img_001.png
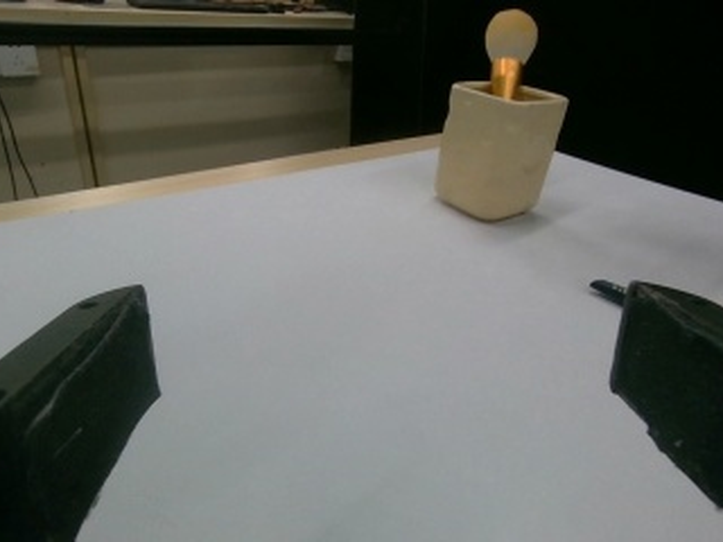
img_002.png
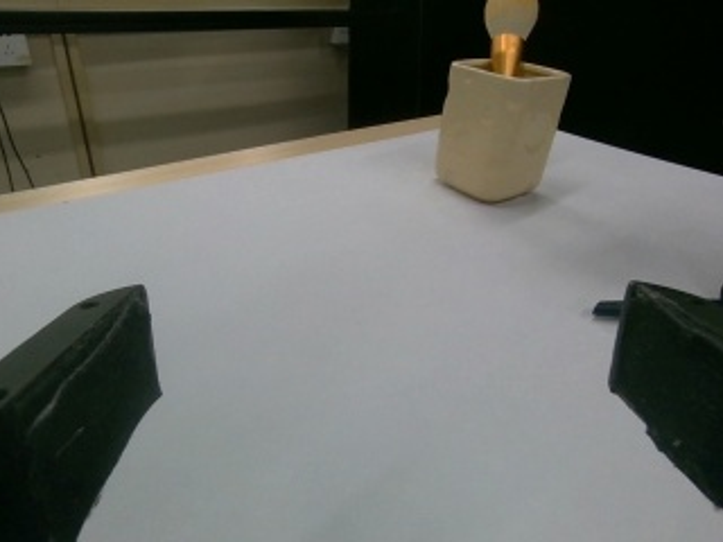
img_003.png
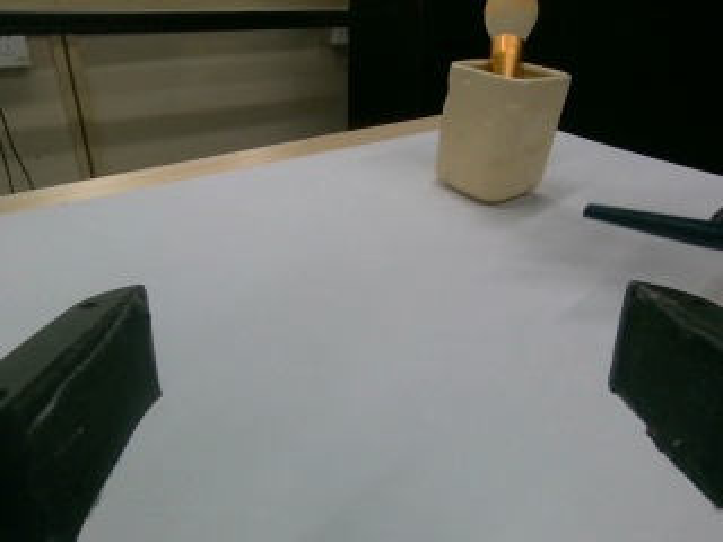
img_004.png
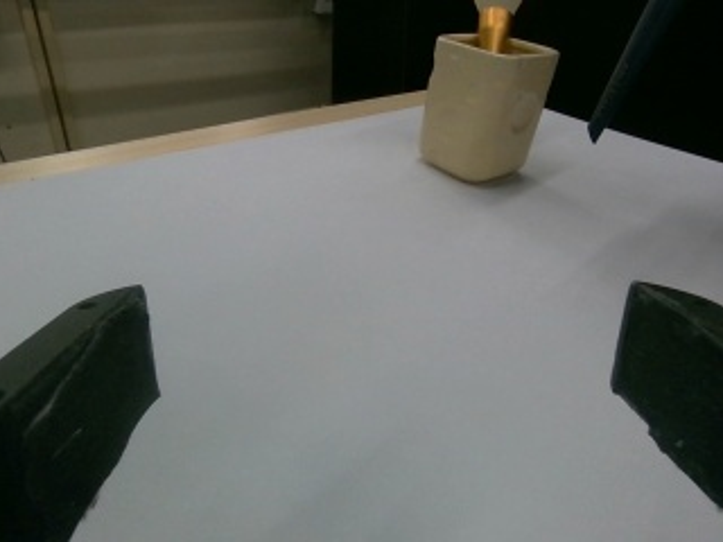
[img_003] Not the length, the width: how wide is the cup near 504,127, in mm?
About 98 millimeters
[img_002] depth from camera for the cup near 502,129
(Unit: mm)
About 400 millimeters
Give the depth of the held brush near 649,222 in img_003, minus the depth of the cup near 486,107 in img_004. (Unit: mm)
-79 millimeters
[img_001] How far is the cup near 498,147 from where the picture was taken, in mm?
About 409 millimeters
